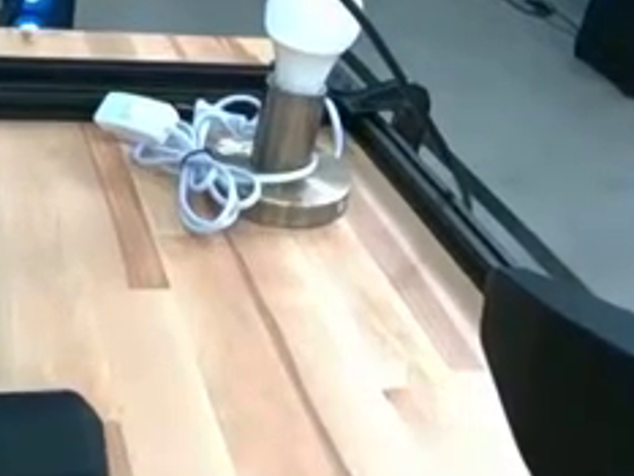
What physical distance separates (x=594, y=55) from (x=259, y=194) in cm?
353.5

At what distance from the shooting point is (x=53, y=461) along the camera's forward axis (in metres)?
0.216

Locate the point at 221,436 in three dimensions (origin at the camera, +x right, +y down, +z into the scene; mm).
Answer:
(-44, 88, 402)

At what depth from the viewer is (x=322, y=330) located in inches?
19.12

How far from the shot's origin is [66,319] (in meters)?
0.444

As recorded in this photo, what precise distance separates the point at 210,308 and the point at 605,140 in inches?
117.28

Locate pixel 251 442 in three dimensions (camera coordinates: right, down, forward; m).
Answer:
(-0.031, 0.091, 0.405)

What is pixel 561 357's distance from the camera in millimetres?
98

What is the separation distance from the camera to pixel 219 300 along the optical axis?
0.488m

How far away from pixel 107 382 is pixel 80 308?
5.6 centimetres

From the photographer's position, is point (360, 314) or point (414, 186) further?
point (414, 186)

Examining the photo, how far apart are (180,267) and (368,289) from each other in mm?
109

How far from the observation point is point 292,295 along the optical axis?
50.6cm

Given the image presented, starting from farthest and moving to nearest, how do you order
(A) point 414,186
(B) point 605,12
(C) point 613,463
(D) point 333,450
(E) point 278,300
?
(B) point 605,12
(A) point 414,186
(E) point 278,300
(D) point 333,450
(C) point 613,463

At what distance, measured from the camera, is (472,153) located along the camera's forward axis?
295.2 centimetres

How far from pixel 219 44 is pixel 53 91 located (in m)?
0.212

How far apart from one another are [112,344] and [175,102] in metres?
0.285

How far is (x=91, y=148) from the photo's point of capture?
1.976ft

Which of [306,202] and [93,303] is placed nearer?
[93,303]

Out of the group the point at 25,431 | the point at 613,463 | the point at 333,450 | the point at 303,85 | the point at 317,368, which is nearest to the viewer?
the point at 613,463

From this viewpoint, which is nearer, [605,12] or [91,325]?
[91,325]

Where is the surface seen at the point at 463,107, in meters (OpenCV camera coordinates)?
(0.505, -0.468, 3.282)

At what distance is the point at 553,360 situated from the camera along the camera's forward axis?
100mm
